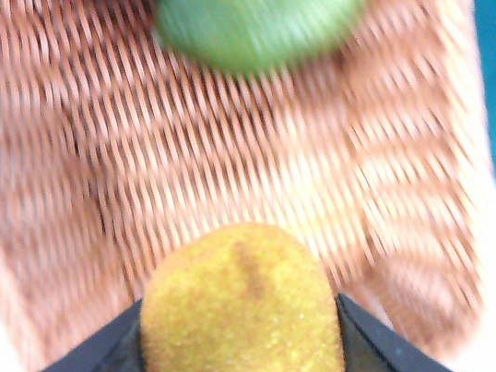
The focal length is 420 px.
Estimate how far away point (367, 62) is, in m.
0.181
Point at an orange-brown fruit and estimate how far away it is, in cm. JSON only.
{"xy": [243, 332], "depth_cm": 9.0}
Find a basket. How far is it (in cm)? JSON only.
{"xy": [219, 170], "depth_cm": 21.4}
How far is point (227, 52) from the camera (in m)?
0.163
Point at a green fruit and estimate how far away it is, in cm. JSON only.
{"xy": [257, 21], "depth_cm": 15.5}
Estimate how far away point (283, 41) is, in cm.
15.9
